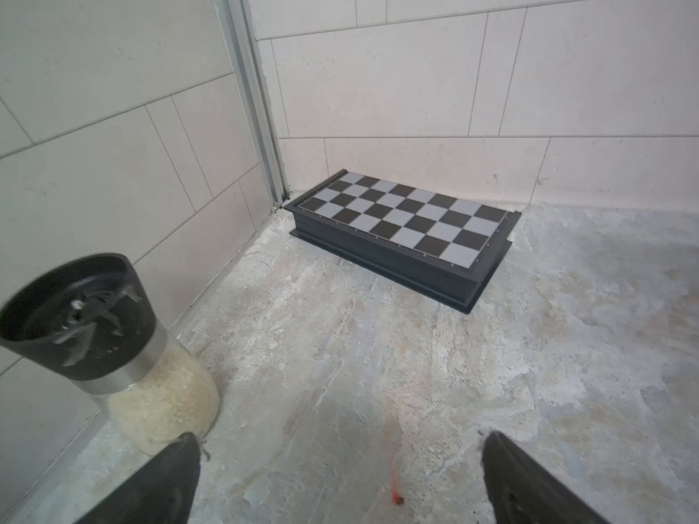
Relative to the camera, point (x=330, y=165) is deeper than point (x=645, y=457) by thirteen inches.
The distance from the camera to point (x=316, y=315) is twelve inches.
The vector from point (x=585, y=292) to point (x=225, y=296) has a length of fifteen inches.
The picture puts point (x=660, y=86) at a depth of thirteen inches.
